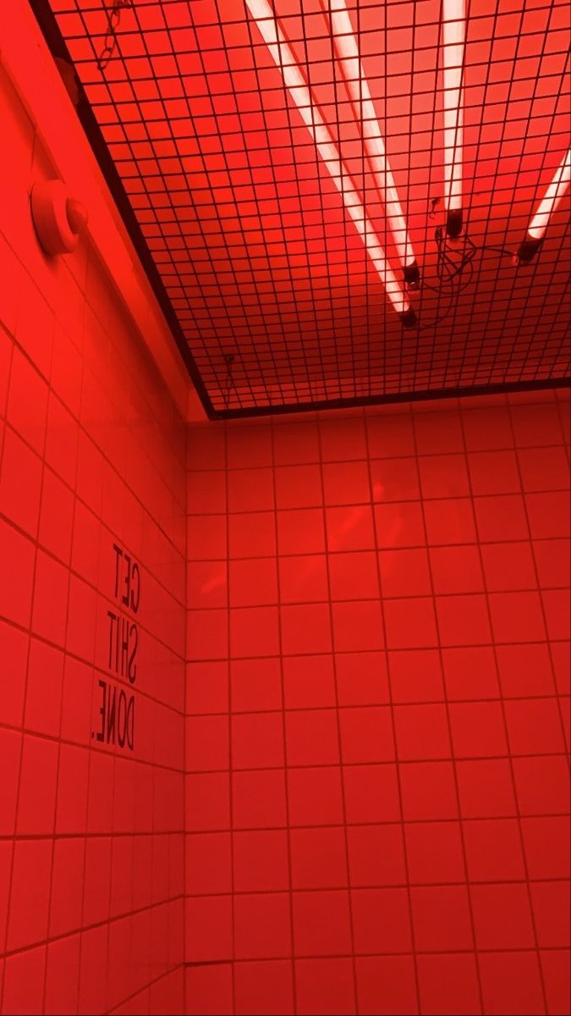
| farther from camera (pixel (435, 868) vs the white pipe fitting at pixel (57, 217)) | Pixel (435, 868) |
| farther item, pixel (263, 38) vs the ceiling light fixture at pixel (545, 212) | The ceiling light fixture at pixel (545, 212) |
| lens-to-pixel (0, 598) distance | 1.86 metres |
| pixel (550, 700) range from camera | 2.87 metres |
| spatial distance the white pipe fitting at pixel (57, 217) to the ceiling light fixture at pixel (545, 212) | 0.98 metres |
